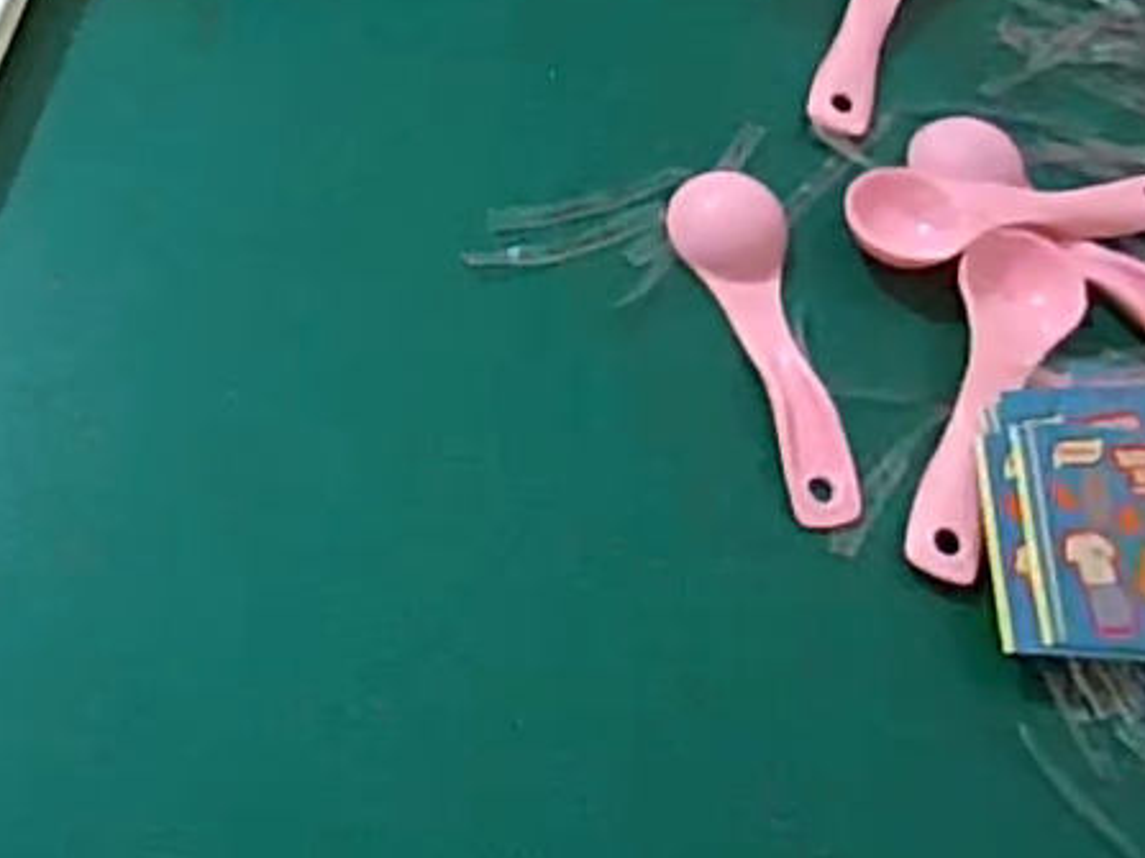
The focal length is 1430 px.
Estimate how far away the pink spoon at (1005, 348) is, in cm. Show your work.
Opposite edges: (1043, 234), (909, 564)
Actual size across the line of sight ~ 10.3 cm
Apparent size = sqrt((1043 - 909)**2 + (564 - 234)**2) = 356 px
Distance = focal length * actual size / apparent size = 1430 * 10.3 / 356 = 41.4 cm
